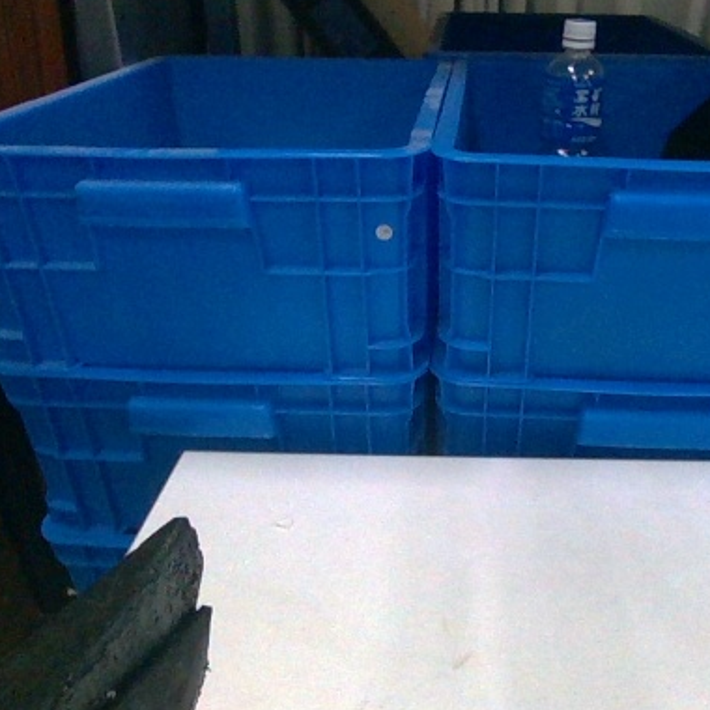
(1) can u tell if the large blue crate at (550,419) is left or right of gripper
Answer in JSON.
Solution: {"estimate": "right"}
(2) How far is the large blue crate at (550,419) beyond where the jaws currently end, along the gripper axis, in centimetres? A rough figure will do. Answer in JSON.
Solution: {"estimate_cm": 37}
